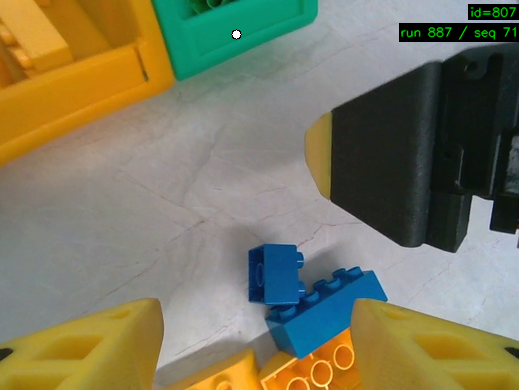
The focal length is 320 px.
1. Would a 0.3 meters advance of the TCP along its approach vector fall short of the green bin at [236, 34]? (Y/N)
N
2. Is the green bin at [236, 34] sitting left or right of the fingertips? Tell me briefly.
Left, I think.
